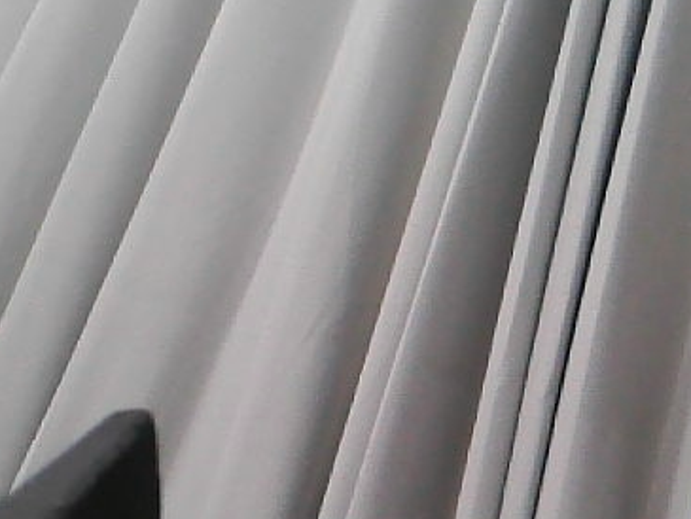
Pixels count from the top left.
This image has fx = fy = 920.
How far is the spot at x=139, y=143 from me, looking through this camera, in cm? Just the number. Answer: 101
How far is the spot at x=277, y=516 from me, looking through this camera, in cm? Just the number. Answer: 78
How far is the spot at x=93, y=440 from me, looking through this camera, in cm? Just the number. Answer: 11
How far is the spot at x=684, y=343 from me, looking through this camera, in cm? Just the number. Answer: 65
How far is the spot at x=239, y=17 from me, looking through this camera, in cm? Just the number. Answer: 95
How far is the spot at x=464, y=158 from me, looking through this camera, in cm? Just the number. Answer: 74
